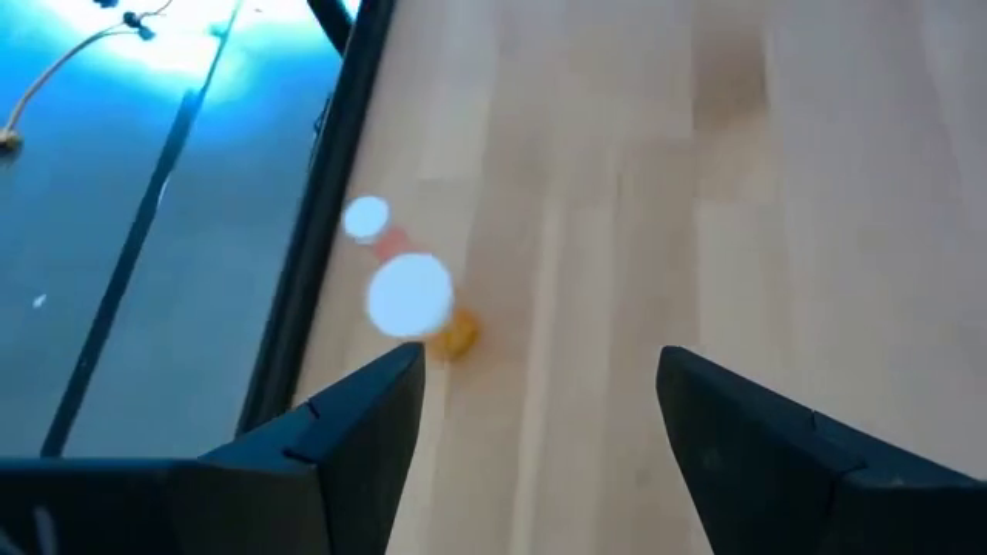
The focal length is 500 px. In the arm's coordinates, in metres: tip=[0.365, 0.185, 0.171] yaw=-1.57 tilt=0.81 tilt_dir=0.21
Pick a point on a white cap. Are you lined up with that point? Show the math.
White cap: pixel (409, 290)
Going straight down, the gripper lands at: (590, 455)
Gap right in the picture ≈ -0.080 m
Gap up in the picture ≈ 0.074 m
Picture right, in the arm's axes = (cos(yaw), sin(yaw)) = (cos(-1.57), sin(-1.57)) = (0.001, -1.000)
Picture up, in the arm's axes = (-sin(yaw), cos(yaw)) = (1.000, 0.001)
Move = gap right * picture right + gap up * picture up = -0.080 * (0.001, -1.000) + 0.074 * (1.000, 0.001) = (0.074, 0.080) m
New position = tip + move = (0.365, 0.185) + (0.074, 0.080) = (0.439, 0.265) m
Distance to move = sqrt(0.074^2 + 0.080^2) = 0.109 m
Lined up (within 0.02 m)? 0.109 >= 0.02, so no
